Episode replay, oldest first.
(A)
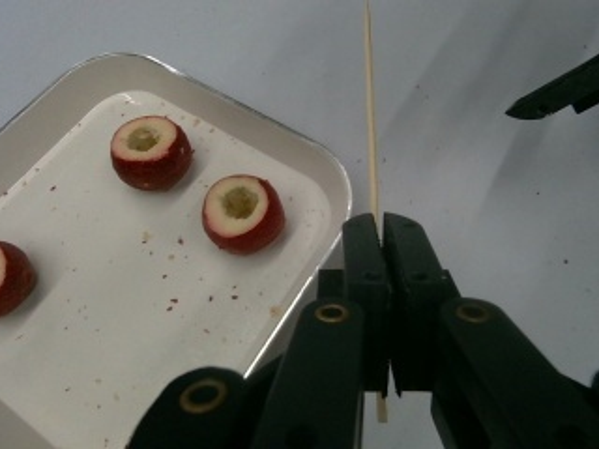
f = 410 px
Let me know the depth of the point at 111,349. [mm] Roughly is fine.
approx. 158 millimetres
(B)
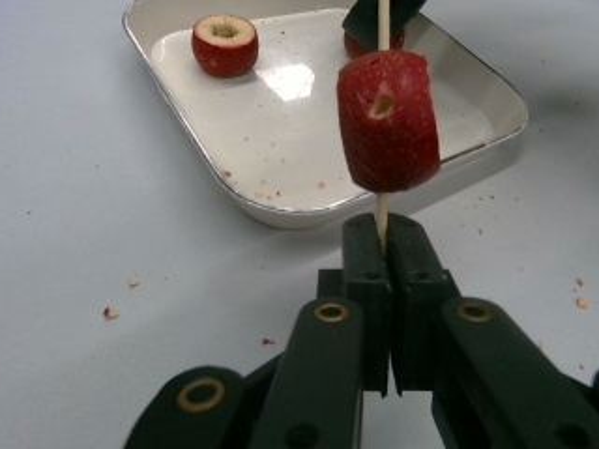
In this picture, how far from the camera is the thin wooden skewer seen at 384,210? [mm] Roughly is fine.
approx. 91 millimetres
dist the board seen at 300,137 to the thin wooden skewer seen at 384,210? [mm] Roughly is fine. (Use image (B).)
approx. 91 millimetres
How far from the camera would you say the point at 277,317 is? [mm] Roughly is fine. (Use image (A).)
approx. 156 millimetres
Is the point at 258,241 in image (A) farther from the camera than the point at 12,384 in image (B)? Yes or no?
yes
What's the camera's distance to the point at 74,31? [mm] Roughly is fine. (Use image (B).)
approx. 207 millimetres
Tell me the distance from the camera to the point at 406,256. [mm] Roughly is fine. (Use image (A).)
approx. 81 millimetres
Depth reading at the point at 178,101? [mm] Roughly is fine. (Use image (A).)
approx. 198 millimetres
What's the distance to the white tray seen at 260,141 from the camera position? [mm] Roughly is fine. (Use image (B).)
approx. 170 millimetres
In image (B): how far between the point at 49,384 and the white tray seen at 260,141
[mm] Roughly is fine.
approx. 108 millimetres
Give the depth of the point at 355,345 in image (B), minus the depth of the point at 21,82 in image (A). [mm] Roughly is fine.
-161 millimetres
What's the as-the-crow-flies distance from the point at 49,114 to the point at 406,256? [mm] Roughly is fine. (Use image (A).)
approx. 185 millimetres
